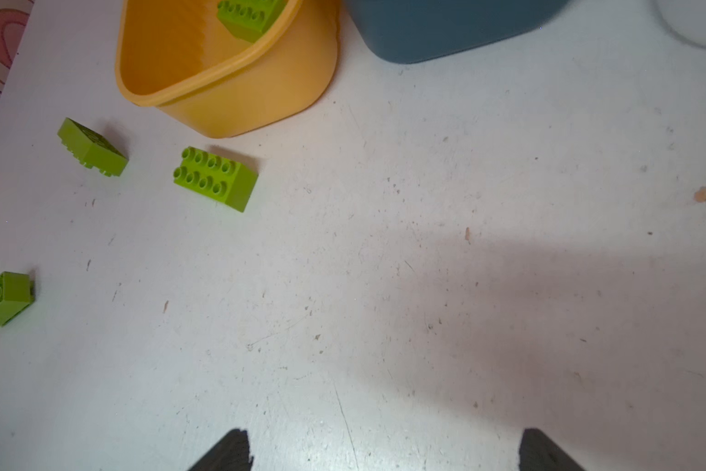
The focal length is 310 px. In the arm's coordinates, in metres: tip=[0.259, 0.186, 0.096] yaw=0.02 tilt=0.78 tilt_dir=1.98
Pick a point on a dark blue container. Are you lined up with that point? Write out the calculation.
Dark blue container: at (411, 30)
Going straight down, the gripper lands at: (430, 403)
Offset right in the picture ≈ 0.006 m, ignoring height (the point only appears left of the landing spot because of the viewpoint)
Offset up in the picture ≈ 0.200 m
Picture right, in the arm's axes = (cos(yaw), sin(yaw)) = (cos(0.02), sin(0.02)) = (1.000, 0.020)
Picture up, in the arm's axes = (-sin(yaw), cos(yaw)) = (-0.020, 1.000)
Move = offset right × picture right + offset up × picture up = 0.006 × (1.000, 0.020) + 0.200 × (-0.020, 1.000) = (0.002, 0.200) m
New position = tip + move = (0.259, 0.186) + (0.002, 0.200) = (0.261, 0.386) m
Length of the move = √(0.002² + 0.200²) = 0.200 m
Lined up (within 0.02 m)? 0.200 ≥ 0.02, so no
